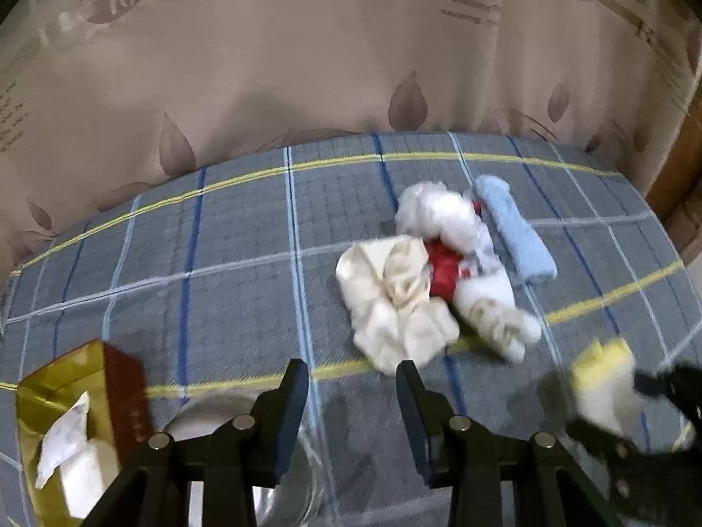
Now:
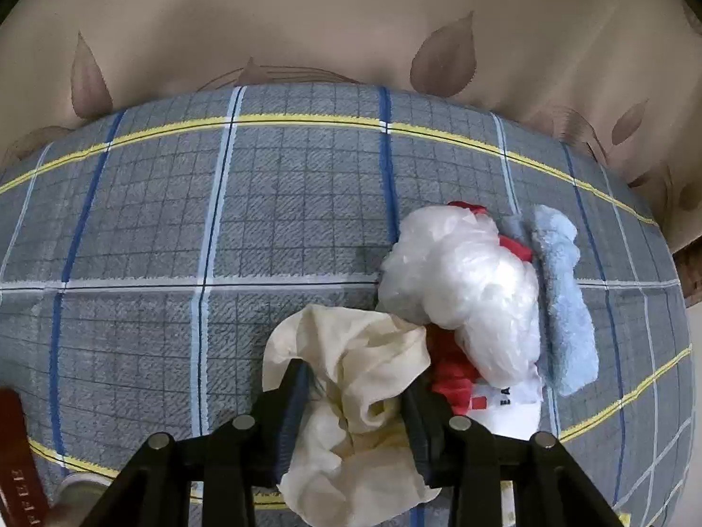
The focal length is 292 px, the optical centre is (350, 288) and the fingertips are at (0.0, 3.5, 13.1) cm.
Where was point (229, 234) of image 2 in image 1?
[304, 228]
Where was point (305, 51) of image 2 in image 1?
[320, 117]
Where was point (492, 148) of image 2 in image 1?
[451, 154]
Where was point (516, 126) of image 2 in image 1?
[469, 135]
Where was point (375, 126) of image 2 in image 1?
[375, 158]
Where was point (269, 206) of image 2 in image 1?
[324, 210]
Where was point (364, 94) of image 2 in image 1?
[363, 140]
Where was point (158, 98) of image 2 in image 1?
[229, 158]
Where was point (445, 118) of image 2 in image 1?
[417, 143]
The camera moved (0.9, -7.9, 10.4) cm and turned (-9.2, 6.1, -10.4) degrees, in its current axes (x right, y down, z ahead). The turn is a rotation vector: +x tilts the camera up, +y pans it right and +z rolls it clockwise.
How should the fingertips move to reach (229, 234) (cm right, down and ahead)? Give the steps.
Match in image 1: (304, 228)
Lens distortion: small
With the camera's turn undone = (304, 228) rotated by (9.2, -6.1, 10.4) degrees = (285, 164)
Disparity in y = 164 − 234 = -70 px
Pixels from centre = 164 − 288 = -124 px
Depth = (focal length × move down − pixels from centre × move ahead) ÷ disparity = (292 × (-7.9) − (-124) × 10.4) ÷ (-70) = (-2306.8 − (-1289.6)) ÷ (-70) = -1017.2 ÷ (-70) = 14.5 cm
Right of the camera ≈ -6.5 cm
Down from the camera ≈ -2.9 cm
Offset = (right, down, depth) − fingertips = (-6.5, -2.9, 14.5) − (0.0, 3.5, 13.1) = (-6.5, -6.4, 1.4) cm
Between the fingers? no
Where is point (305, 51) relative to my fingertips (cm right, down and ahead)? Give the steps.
Match in image 1: (320, 117)
Lens distortion: too large to triangulate
Depth by eye ≈ 15.3 cm
Right of the camera ≈ -3.2 cm
Down from the camera ≈ -16.7 cm
Offset = (right, down, depth) − fingertips = (-3.2, -16.7, 15.3) − (0.0, 3.5, 13.1) = (-3.2, -20.2, 2.2) cm
Between the fingers? no
